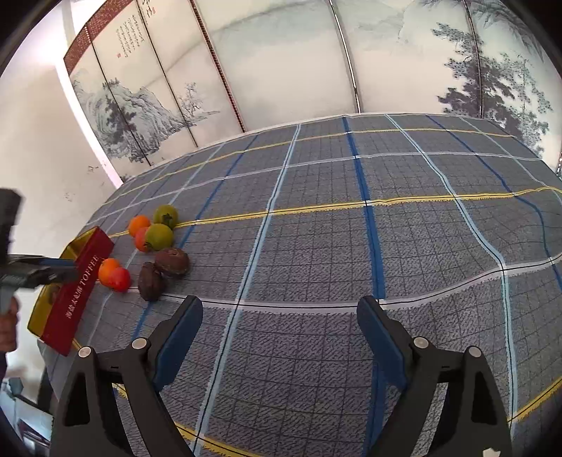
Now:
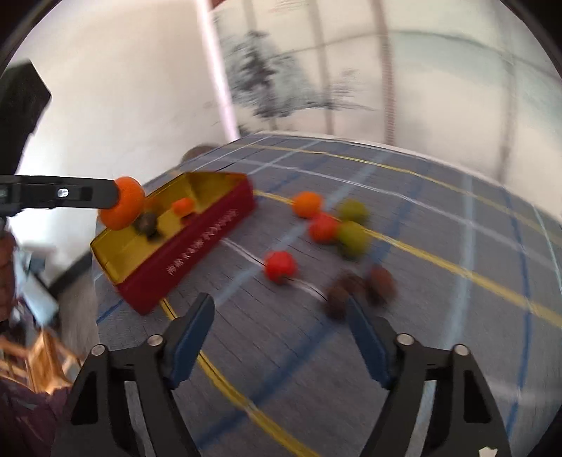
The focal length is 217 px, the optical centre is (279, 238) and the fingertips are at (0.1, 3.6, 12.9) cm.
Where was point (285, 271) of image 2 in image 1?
[122, 283]
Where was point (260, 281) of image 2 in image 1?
[115, 298]
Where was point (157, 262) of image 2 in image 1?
[57, 313]
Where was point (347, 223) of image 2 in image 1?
[150, 228]
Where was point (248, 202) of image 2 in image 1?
[106, 246]
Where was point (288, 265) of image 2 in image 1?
[123, 278]
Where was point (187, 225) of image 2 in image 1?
[66, 279]
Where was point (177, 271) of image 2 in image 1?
[73, 314]
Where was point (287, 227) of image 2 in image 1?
[131, 250]
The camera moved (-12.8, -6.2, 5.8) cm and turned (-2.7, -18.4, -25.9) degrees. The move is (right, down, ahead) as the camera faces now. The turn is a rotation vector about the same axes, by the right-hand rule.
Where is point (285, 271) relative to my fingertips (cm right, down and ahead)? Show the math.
In image 1: (122, 283)
Lens distortion: too large to triangulate
Depth ≈ 19.8 cm
Right of the camera = (x - centre x) · depth / focal length = (285 - 279) · 19.8 / 217 = 0.5 cm
Down from the camera = (y - centre y) · depth / focal length = (271 - 238) · 19.8 / 217 = 3.0 cm
From the fingertips = (right, down, depth) - fingertips = (0.5, 3.0, 19.8) - (0.1, 3.6, 12.9) = (0.4, -0.6, 6.9) cm
Between the fingers? no
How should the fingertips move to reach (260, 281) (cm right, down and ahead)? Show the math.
In image 1: (115, 298)
Lens distortion: too large to triangulate
Depth ≈ 21.8 cm
Right of the camera = (x - centre x) · depth / focal length = (260 - 279) · 21.8 / 217 = -1.9 cm
Down from the camera = (y - centre y) · depth / focal length = (281 - 238) · 21.8 / 217 = 4.3 cm
From the fingertips = (right, down, depth) - fingertips = (-1.9, 4.3, 21.8) - (0.1, 3.6, 12.9) = (-2.0, 0.7, 8.9) cm
Between the fingers? no
